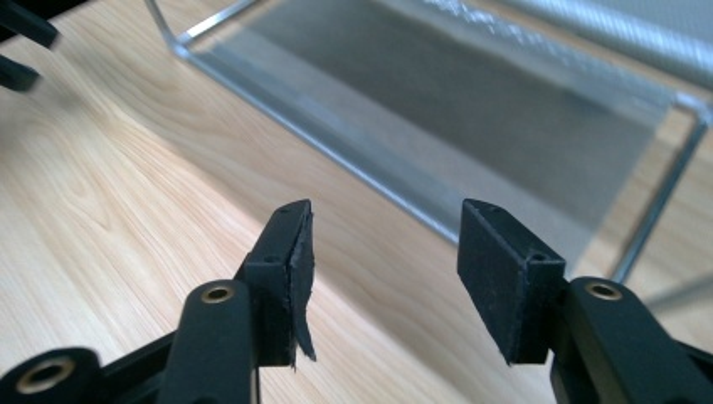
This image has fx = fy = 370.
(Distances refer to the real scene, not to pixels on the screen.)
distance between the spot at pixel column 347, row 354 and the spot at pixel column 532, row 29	39.8cm.
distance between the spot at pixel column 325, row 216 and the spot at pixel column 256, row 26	27.3cm.
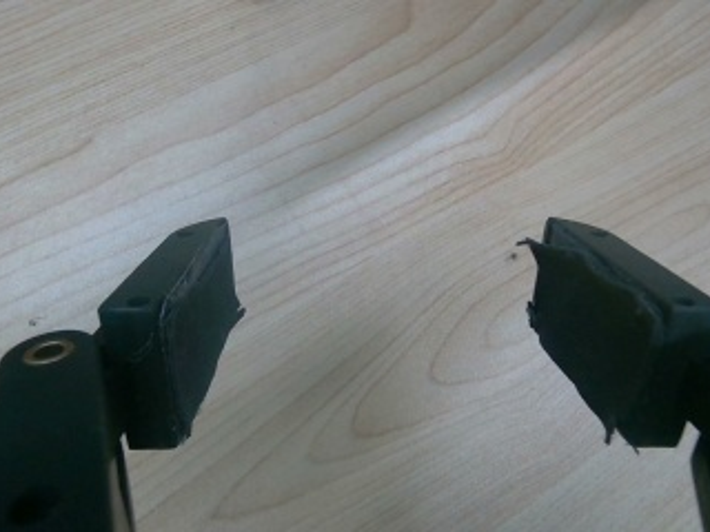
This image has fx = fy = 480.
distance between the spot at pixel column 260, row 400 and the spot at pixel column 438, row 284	6.8cm.
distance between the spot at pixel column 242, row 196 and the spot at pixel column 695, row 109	18.0cm.
